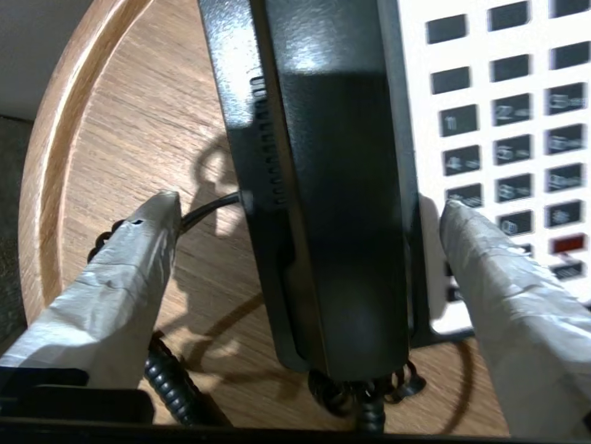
distance camera point (173, 378)
(in cm) No need to be exact. Number only.
21
how far point (159, 359) from point (71, 103)
(in cm) No need to be exact. Number only.
13
At what distance from the camera does point (145, 185) appear? (in cm) No need to be exact. Number only.
20
Give the depth of point (32, 56) relative to the camera. (in cm) No need to be exact. Number only.
39
Need to know the nearer one: point (37, 66) or point (71, 103).
point (71, 103)
What depth does the camera see point (64, 87) at? (in cm) No need to be exact. Number only.
19
